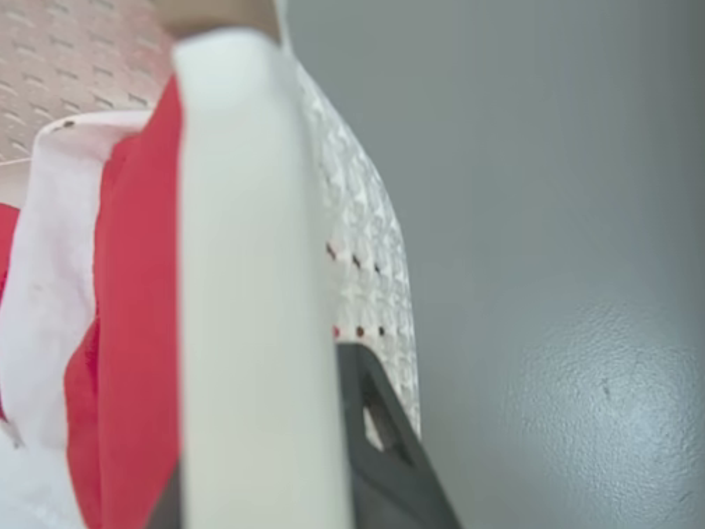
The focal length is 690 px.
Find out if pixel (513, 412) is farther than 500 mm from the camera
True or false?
false
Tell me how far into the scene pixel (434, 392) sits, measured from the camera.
21.0 cm
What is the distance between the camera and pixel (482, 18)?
22.8 cm
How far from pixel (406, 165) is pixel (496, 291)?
4.9 cm
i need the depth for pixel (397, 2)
23.6 cm
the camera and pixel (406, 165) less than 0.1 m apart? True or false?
false
